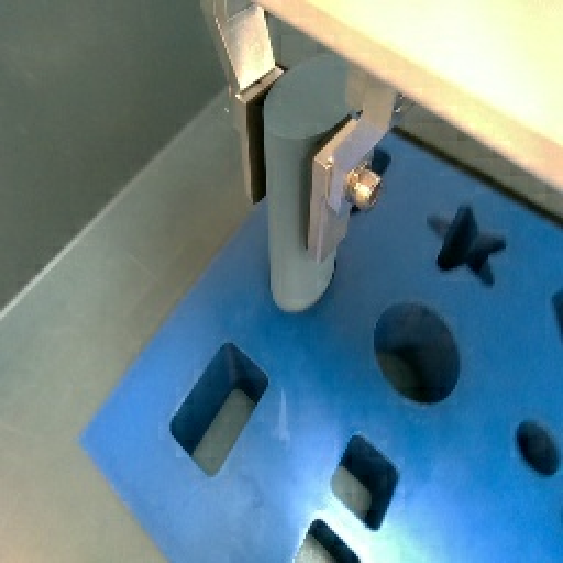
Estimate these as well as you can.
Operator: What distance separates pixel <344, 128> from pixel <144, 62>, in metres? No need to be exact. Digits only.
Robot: 0.23
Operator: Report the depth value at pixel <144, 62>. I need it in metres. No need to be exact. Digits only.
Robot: 0.27
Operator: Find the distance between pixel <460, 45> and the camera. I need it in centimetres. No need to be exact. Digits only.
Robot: 6
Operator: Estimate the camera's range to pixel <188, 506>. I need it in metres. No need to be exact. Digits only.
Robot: 0.14
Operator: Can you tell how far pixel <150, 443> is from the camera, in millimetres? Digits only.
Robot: 153
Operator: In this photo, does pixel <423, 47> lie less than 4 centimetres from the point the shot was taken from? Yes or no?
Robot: no
